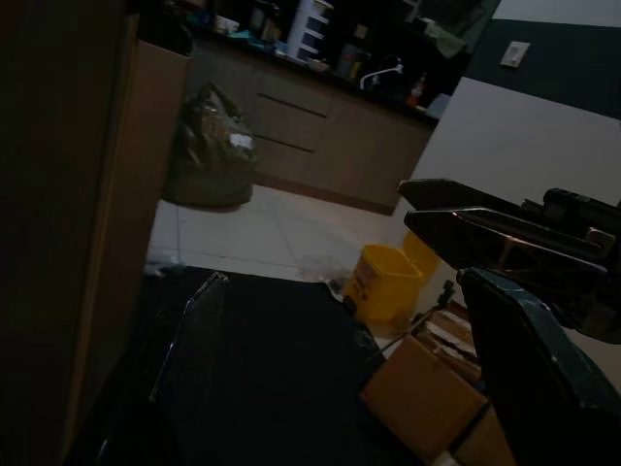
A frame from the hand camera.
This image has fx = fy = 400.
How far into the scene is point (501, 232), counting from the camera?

140 mm

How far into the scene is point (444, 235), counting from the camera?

151 mm

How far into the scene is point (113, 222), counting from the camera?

423 mm

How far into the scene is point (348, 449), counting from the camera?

941 mm

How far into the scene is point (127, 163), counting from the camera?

400 mm

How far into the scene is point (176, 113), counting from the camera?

400 mm

